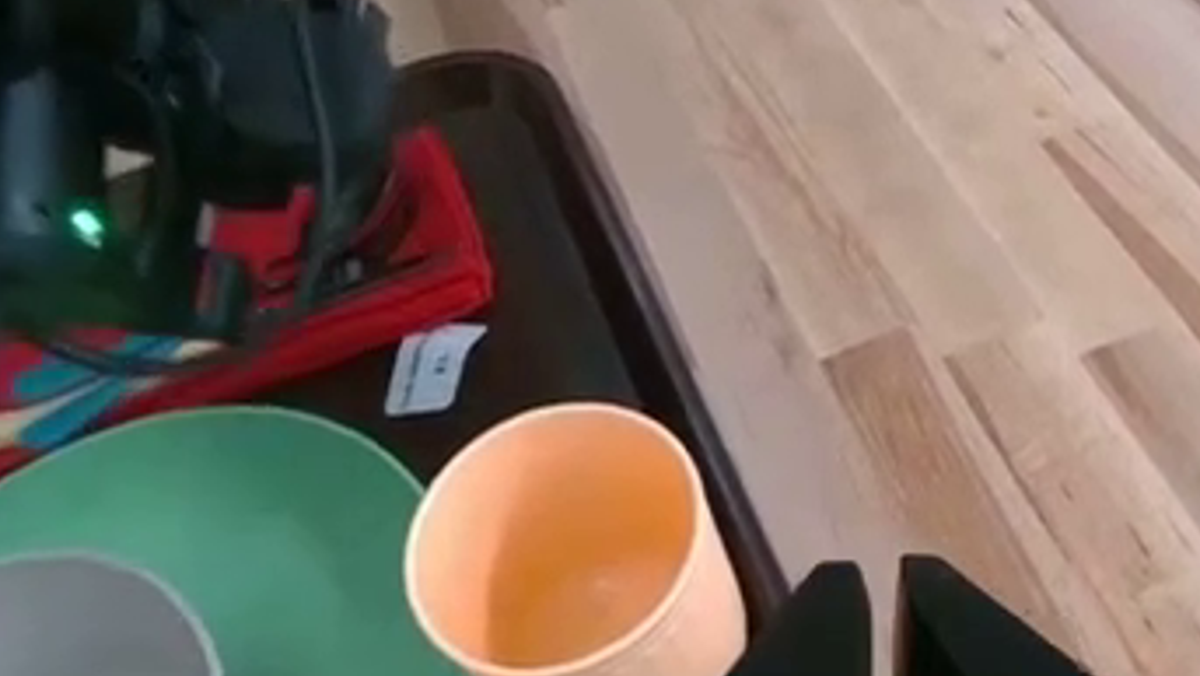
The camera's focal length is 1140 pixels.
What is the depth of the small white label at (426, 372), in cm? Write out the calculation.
True span ≈ 4.3 cm
Endpoints: (408, 415), (447, 325)
Apparent span = √((447 - 408)² + (415 - 325)²) = 98 px
Depth = focal length × true span / apparent span = 1140 × 4.3 / 98 = 50.0 cm
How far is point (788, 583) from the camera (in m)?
0.400
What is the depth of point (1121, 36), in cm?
53.9
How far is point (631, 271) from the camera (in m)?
0.492
